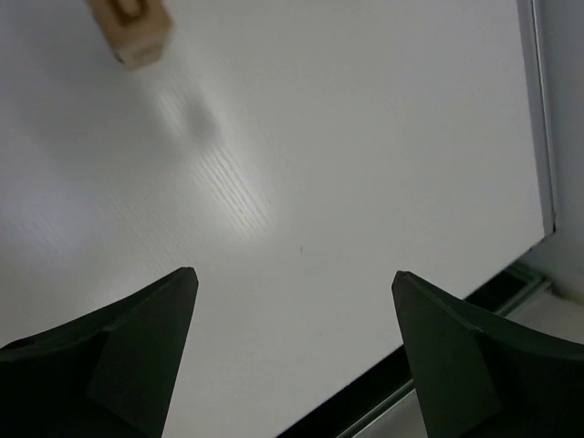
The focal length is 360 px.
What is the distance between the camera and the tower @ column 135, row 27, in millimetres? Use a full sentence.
The range from the camera to the tower @ column 135, row 27 is 158 mm.
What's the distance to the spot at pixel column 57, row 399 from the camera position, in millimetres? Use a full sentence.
Along the camera's viewing axis, the spot at pixel column 57, row 399 is 63 mm out.
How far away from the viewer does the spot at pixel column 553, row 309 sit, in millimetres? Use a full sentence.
Measured from the camera, the spot at pixel column 553, row 309 is 725 mm away.
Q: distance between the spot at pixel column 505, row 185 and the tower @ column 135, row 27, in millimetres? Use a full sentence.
Measured in 3D, the distance from the spot at pixel column 505, row 185 to the tower @ column 135, row 27 is 535 mm.
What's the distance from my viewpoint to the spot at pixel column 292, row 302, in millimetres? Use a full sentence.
The camera sees the spot at pixel column 292, row 302 at a depth of 463 mm.
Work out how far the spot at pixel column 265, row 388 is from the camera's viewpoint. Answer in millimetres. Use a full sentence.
From where the picture was taken, the spot at pixel column 265, row 388 is about 495 mm away.
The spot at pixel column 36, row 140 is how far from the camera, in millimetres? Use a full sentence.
The range from the camera to the spot at pixel column 36, row 140 is 306 mm.
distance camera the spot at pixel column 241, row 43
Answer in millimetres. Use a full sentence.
The camera depth at the spot at pixel column 241, row 43 is 339 mm.
